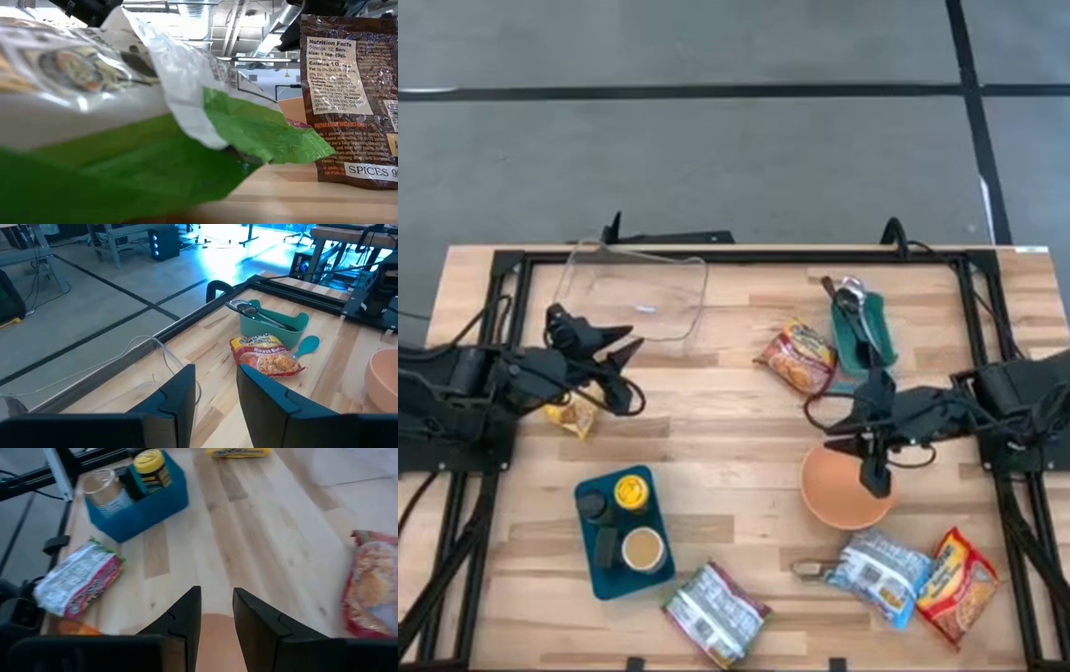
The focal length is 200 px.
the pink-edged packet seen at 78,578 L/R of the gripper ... Left
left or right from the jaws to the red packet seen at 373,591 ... Right
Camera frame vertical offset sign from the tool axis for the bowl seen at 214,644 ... Down
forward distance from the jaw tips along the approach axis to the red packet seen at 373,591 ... 94 millimetres
